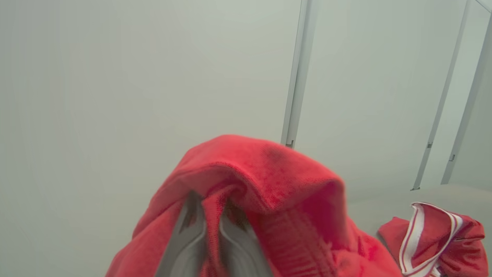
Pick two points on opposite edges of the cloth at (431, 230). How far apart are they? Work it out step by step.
Actual span ≈ 12.9 cm
Endpoints: (425, 202), (441, 275)
Apparent span = √((441 − 425)² + (275 − 202)²) = 75 px
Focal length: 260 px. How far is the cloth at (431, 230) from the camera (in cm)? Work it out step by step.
Depth = focal length × actual span / apparent span = 260 × 12.9 / 75 = 44.7 cm
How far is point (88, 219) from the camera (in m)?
0.652
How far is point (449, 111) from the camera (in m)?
1.299
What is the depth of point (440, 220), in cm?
43.1
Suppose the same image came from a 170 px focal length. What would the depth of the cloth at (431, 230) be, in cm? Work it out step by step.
Depth = focal length × actual span / apparent span = 170 × 12.9 / 75 = 29.2 cm
